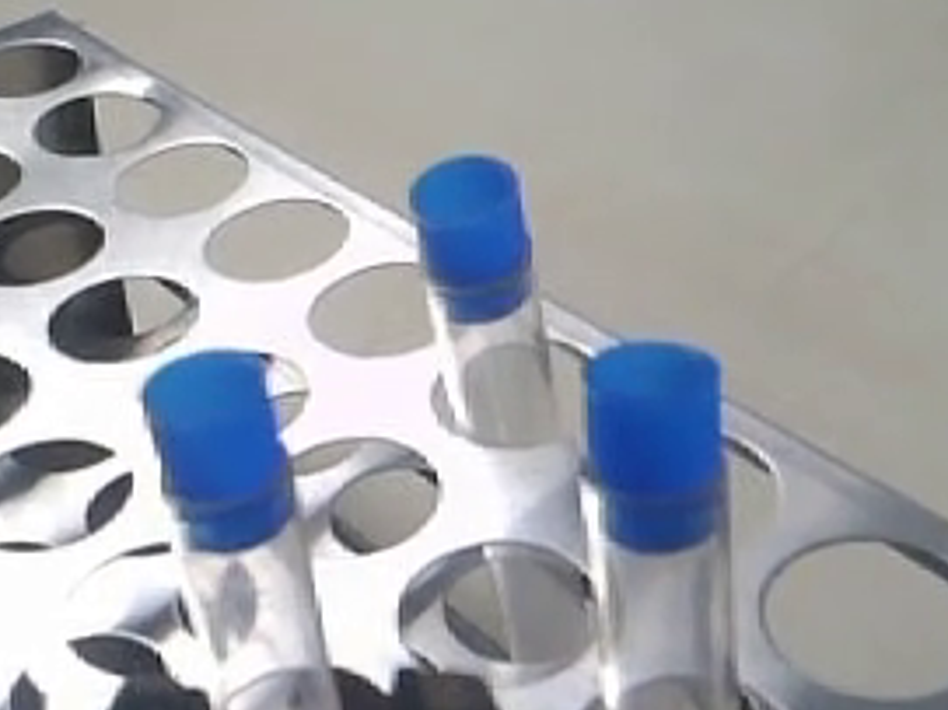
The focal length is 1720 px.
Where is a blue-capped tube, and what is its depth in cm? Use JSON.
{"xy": [652, 396], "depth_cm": 14.3}
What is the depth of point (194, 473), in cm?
15.1
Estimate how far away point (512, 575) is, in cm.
18.6
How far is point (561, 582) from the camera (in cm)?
18.3
